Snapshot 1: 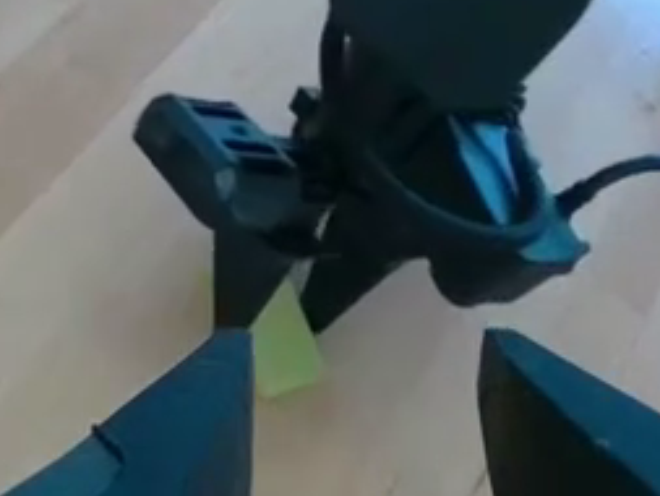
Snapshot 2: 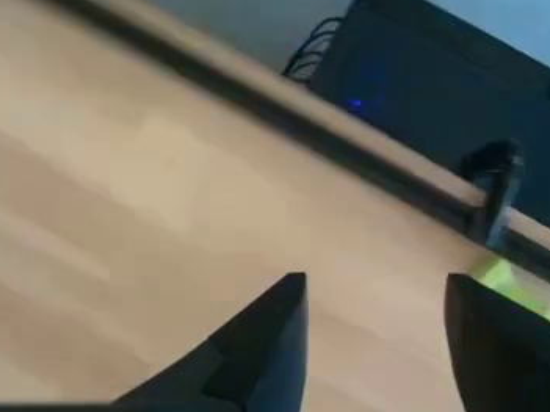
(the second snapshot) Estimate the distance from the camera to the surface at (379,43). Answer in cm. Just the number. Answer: 69.6
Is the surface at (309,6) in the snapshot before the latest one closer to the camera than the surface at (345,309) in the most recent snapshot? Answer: nope
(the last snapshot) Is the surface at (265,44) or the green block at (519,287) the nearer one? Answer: green block at (519,287)
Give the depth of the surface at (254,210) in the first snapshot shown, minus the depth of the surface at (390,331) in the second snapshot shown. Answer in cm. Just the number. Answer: -8.7
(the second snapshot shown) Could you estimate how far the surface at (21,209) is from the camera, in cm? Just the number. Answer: 39.8
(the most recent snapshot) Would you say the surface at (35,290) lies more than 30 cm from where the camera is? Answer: yep
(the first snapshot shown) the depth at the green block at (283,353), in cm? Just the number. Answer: 37.5
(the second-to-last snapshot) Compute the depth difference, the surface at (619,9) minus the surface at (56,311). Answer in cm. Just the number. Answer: 19.1
